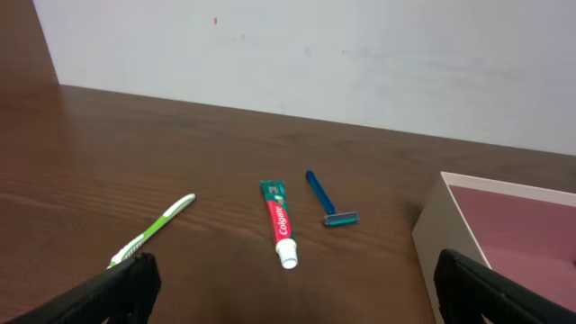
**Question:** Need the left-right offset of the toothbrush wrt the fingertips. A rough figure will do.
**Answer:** left: 14 cm

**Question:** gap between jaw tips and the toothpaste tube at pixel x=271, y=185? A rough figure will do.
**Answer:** 30 cm

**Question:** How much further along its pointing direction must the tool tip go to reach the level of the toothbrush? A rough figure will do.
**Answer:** 18 cm

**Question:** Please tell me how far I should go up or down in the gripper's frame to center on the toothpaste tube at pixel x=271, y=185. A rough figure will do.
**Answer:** down: 13 cm

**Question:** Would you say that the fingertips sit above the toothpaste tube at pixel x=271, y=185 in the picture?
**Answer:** no

